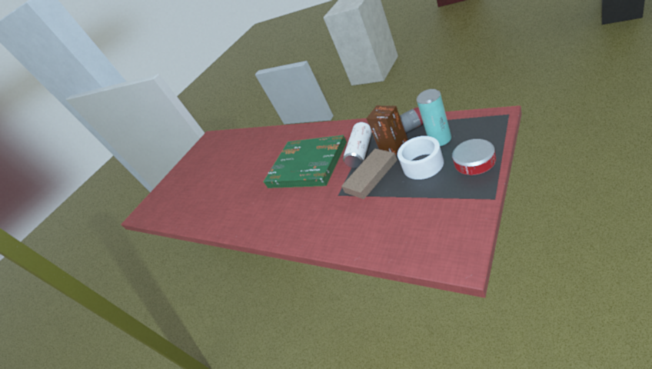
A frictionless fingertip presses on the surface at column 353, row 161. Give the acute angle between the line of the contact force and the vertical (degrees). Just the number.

90

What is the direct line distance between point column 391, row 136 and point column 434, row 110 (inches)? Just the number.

4.7

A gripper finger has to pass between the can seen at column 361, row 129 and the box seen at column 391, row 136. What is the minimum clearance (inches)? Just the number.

1.2

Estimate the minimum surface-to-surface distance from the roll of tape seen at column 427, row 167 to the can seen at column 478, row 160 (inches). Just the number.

1.0

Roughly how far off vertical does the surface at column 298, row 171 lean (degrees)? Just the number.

90

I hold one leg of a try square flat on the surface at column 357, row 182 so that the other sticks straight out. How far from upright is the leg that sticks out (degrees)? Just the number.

0

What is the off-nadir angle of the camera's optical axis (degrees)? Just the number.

53

